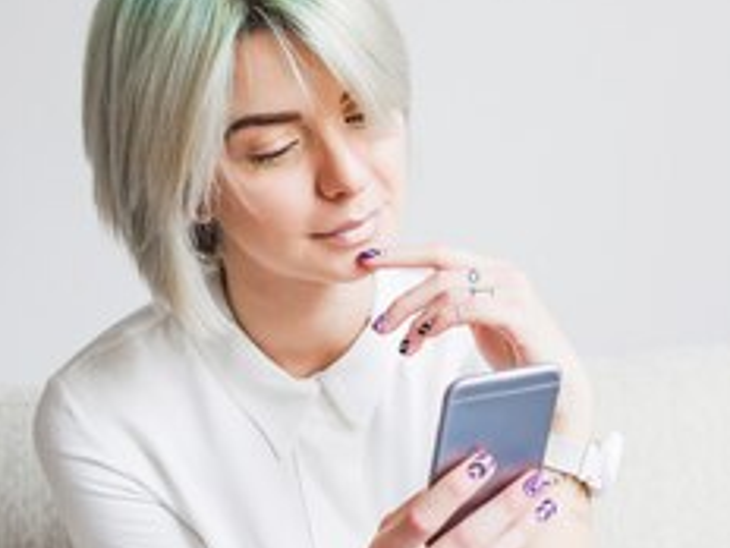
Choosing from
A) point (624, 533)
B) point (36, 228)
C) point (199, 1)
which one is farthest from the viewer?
point (36, 228)

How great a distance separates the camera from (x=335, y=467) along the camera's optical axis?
1687 mm

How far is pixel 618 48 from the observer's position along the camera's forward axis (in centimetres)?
280

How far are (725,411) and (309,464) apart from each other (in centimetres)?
69

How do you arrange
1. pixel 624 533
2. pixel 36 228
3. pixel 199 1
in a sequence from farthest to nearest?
pixel 36 228, pixel 624 533, pixel 199 1

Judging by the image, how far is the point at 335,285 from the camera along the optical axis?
1.67m

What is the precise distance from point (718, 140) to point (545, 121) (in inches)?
8.9

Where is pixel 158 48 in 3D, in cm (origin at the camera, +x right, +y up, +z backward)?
(-15, 16, -154)

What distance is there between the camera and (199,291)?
1.62 meters

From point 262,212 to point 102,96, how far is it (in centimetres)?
15

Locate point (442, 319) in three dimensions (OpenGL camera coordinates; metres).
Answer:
(0.06, -0.03, -1.61)

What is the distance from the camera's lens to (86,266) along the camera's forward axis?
2.96 m

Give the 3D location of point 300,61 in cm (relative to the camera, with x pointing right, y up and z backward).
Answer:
(-5, 15, -154)

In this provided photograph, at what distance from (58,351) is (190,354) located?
1331mm

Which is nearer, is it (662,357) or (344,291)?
(344,291)

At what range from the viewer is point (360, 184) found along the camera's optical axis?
61.0 inches

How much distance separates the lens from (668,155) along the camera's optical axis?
2796 mm

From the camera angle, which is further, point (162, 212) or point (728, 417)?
point (728, 417)

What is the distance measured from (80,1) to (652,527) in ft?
4.00

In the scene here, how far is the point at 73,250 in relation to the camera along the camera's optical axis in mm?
2962

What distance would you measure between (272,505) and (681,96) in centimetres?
130

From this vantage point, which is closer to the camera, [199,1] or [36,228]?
[199,1]

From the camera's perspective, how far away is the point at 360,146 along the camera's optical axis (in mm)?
1563
